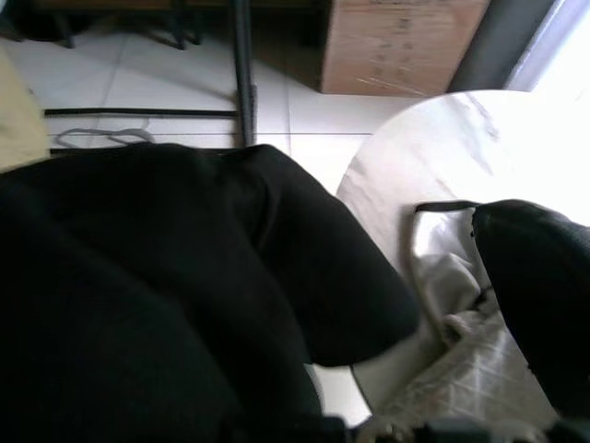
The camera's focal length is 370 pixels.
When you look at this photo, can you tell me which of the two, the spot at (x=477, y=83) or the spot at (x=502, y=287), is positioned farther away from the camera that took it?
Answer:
The spot at (x=477, y=83)
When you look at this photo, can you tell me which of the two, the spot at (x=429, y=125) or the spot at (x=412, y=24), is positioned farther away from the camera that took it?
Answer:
The spot at (x=412, y=24)
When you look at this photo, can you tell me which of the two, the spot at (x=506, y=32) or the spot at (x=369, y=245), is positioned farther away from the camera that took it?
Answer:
The spot at (x=506, y=32)
